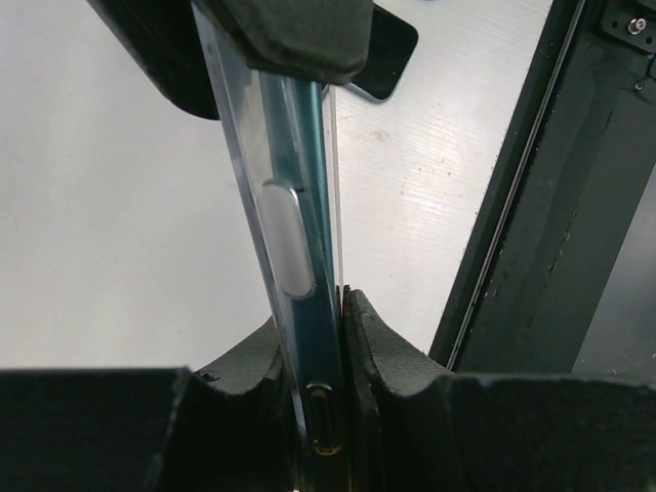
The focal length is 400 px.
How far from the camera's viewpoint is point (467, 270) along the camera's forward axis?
39.8 cm

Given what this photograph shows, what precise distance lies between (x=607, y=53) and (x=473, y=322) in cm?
28.7

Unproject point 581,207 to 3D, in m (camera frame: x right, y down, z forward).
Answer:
(0.254, -0.042, 0.399)

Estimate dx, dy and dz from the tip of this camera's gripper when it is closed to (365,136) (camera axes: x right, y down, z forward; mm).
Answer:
(33, -120, 215)

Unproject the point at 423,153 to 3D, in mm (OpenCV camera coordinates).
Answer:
(88, -89, 372)

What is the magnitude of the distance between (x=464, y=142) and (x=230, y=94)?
0.35 metres

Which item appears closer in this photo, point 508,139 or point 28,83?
point 28,83

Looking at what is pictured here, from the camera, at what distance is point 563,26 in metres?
0.37

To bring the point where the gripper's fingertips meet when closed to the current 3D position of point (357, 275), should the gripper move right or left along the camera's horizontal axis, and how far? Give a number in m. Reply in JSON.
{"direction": "right", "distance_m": 0.027}

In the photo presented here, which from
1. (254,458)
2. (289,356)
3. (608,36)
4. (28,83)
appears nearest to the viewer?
(254,458)

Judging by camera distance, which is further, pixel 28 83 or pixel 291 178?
pixel 28 83

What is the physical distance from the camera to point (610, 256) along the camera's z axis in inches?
16.21

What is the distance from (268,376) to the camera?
0.07 metres

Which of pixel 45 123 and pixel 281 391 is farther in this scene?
pixel 45 123

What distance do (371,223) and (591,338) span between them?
273mm

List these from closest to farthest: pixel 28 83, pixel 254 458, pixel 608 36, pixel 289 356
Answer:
1. pixel 254 458
2. pixel 289 356
3. pixel 28 83
4. pixel 608 36

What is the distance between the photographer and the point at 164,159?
34.6 centimetres

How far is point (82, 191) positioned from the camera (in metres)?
0.34

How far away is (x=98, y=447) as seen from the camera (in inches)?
1.18

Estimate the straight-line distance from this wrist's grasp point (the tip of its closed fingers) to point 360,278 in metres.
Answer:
0.24

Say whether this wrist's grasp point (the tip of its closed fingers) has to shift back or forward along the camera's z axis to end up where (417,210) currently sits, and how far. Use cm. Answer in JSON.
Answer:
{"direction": "forward", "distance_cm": 23.1}

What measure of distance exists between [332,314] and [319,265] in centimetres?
1.2

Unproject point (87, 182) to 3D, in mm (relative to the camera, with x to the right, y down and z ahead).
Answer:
(-206, -57, 341)

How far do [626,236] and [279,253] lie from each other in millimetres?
463

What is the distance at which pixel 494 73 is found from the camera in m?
0.37

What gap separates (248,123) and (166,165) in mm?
315

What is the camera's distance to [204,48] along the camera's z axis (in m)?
0.06
